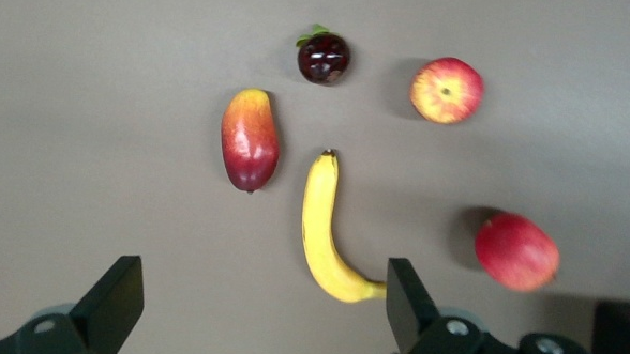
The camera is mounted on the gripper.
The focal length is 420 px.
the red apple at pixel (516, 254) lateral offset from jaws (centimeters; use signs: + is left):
-24.2
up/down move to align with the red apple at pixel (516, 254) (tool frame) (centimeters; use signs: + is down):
9.6
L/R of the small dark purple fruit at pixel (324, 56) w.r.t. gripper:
right
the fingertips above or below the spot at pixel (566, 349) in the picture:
above
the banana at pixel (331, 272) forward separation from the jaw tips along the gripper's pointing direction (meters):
0.315
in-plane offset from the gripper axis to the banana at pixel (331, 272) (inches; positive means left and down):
-2.3, 5.7
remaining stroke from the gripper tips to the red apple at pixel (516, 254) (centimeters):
25.1
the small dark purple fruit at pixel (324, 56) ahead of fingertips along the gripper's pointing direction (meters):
0.305
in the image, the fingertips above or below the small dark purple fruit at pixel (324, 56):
below
